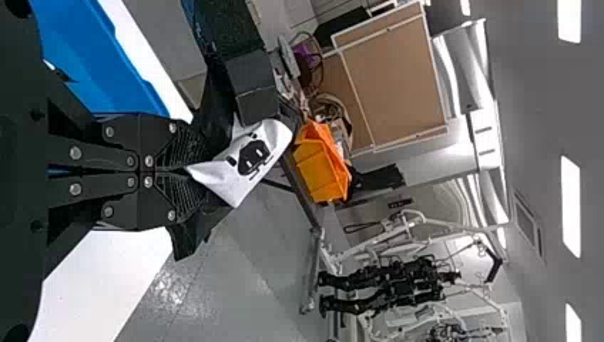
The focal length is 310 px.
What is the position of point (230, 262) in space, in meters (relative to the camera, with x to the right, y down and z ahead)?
(-0.497, 0.608, 2.014)

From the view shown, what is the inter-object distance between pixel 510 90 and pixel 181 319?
14.871 ft

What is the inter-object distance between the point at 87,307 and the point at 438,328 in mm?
4124

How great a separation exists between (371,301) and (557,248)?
105.62 inches

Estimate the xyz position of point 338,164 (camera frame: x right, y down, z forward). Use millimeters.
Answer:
(149, -24, 1441)

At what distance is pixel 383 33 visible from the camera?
10.531 feet

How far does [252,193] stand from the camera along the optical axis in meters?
2.597

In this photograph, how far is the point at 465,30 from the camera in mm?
3685

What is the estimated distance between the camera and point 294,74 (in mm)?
1726

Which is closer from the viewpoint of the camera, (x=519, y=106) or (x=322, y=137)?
(x=322, y=137)

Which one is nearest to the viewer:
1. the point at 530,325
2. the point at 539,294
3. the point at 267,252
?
the point at 267,252

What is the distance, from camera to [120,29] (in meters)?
0.590

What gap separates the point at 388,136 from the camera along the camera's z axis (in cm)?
371.1

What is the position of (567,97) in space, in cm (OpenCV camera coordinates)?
(254.7, -70.4, 298.5)

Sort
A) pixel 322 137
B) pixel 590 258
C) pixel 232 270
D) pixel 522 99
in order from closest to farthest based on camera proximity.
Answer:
1. pixel 322 137
2. pixel 232 270
3. pixel 590 258
4. pixel 522 99

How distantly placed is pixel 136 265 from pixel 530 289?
20.854 ft

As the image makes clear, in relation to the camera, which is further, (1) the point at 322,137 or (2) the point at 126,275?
(1) the point at 322,137

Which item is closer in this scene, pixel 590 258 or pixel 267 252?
pixel 267 252

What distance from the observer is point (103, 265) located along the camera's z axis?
1.420 feet

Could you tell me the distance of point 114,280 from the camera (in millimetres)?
441

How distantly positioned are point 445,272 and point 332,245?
1.591 meters

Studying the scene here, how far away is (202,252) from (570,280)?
4.409 metres

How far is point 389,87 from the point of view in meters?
3.445
